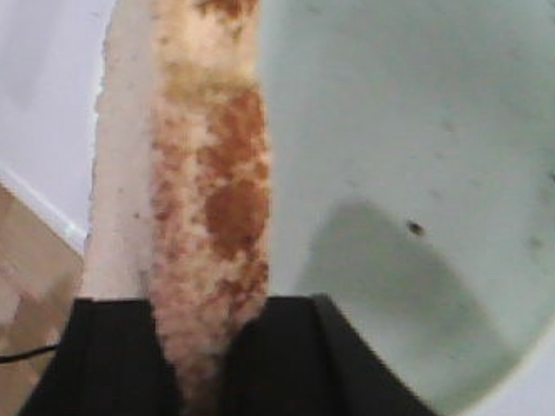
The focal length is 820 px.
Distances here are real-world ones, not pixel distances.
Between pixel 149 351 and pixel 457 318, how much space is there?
14.0 centimetres

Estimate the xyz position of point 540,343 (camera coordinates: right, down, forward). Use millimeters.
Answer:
(59, 30, 201)

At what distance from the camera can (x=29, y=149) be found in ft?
1.210

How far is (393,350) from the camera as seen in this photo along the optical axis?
245 millimetres

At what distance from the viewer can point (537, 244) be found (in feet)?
0.721

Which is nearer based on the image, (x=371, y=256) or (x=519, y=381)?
(x=519, y=381)

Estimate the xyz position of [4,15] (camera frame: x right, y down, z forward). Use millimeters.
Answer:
(-133, -93, 385)

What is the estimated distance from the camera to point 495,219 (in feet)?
0.746

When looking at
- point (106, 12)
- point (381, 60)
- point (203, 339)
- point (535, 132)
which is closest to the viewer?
point (203, 339)

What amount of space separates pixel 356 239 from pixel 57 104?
0.168 metres

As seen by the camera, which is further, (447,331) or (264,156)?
(447,331)

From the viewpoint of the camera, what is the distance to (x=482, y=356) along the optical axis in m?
0.227

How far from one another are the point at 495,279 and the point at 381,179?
4.3 centimetres

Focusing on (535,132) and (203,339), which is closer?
(203,339)

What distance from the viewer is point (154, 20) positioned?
0.368 feet

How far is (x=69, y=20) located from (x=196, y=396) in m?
0.273

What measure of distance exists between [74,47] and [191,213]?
0.260 metres

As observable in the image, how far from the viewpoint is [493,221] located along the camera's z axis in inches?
8.95

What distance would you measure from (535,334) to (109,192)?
0.376ft

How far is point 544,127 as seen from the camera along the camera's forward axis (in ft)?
0.722

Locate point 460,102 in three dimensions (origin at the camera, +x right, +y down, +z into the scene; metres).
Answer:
(0.050, -0.029, 0.234)

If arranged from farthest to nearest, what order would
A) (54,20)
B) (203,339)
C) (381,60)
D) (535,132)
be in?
(54,20)
(381,60)
(535,132)
(203,339)

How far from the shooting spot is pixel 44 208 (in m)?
0.361
